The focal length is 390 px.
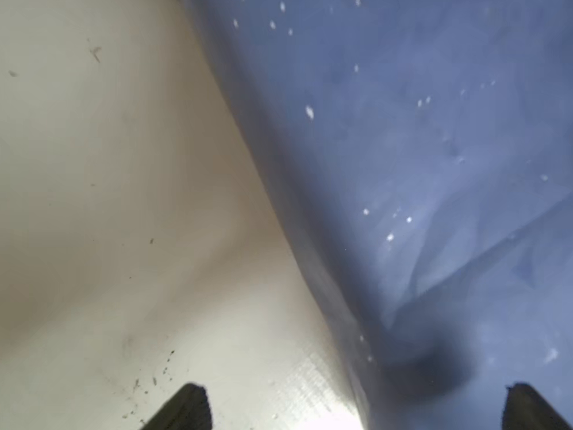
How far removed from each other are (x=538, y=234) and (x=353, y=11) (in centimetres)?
7.4

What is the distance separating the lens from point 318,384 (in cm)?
17.9

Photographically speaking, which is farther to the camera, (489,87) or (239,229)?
(239,229)

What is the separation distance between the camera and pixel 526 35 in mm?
93

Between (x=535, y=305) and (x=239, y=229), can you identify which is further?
(x=239, y=229)

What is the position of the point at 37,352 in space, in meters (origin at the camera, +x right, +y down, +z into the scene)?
(-0.088, 0.046, 0.165)

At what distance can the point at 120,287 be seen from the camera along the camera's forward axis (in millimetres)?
167

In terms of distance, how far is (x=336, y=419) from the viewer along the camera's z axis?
180mm

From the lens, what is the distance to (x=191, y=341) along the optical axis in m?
0.171

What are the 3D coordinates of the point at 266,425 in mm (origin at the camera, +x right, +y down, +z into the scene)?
(-7, 84, 176)

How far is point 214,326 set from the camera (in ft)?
0.564

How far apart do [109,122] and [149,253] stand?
51mm

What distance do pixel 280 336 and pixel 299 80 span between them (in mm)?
117

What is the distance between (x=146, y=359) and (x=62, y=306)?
1.40 inches

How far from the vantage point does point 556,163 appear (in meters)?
0.095

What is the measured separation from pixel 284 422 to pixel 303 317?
0.043 m

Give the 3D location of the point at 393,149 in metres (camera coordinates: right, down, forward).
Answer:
(0.027, -0.015, 0.090)

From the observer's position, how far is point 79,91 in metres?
0.162

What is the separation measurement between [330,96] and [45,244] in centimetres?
12.8

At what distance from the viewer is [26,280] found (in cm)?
16.3

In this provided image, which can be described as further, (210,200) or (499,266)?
(210,200)
